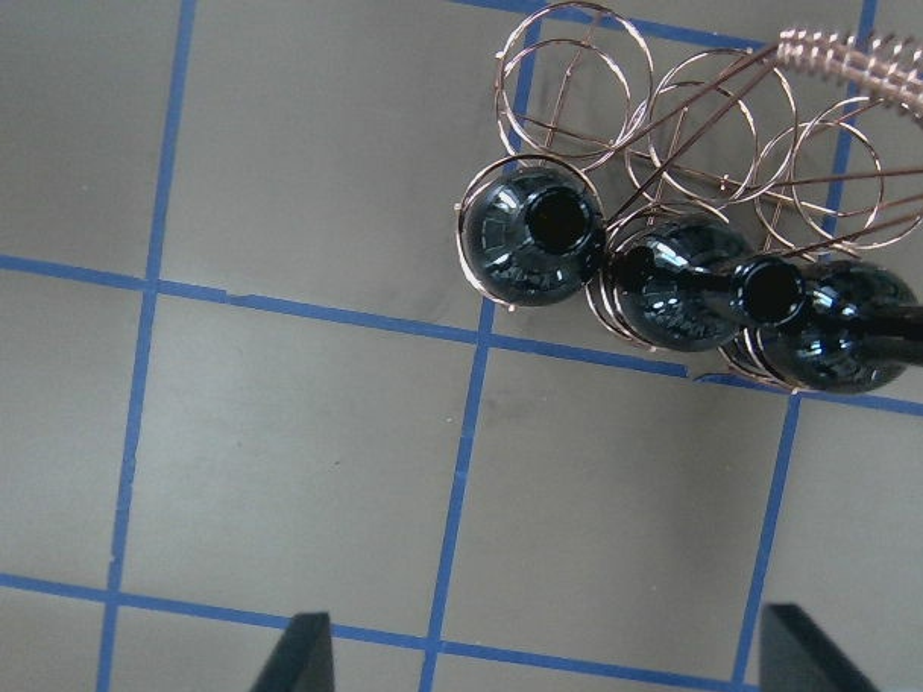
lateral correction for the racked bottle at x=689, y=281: right
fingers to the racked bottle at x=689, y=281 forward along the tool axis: 7 in
